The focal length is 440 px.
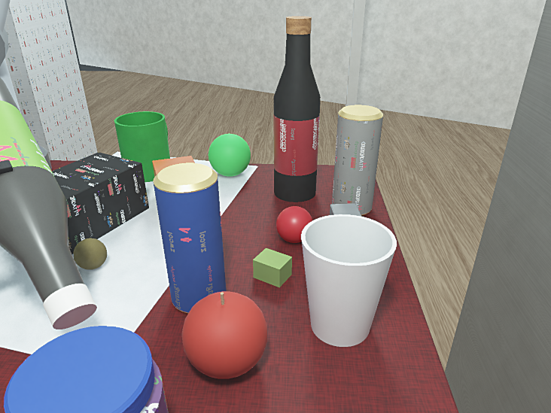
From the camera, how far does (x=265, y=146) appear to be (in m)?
2.852

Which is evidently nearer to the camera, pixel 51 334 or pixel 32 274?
pixel 32 274

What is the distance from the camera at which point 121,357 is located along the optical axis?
0.231 metres

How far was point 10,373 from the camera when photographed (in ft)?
1.141

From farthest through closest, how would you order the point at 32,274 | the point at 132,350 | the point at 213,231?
the point at 213,231 → the point at 32,274 → the point at 132,350

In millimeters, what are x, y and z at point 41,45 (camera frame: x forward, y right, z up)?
(1798, -961, 660)

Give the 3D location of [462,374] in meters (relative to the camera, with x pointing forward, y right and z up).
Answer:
(0.849, 0.365, -0.328)

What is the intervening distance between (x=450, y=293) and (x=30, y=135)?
1.506m

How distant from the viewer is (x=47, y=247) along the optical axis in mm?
307

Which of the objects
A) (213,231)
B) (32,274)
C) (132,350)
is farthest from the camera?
(213,231)

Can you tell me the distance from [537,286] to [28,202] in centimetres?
61.8

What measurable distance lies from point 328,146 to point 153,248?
243.6 cm

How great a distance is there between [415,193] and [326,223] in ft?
6.528

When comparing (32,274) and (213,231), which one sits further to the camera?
(213,231)

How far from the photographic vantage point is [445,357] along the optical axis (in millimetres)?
1301

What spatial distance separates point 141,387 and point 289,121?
397 mm

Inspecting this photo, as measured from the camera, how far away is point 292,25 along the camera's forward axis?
51.1 cm

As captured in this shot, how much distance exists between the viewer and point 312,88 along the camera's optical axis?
542 mm

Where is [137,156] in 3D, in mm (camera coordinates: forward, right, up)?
(639, -202, 73)

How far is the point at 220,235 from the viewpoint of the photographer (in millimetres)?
386

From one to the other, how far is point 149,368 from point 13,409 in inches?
2.47

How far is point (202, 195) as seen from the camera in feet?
1.148
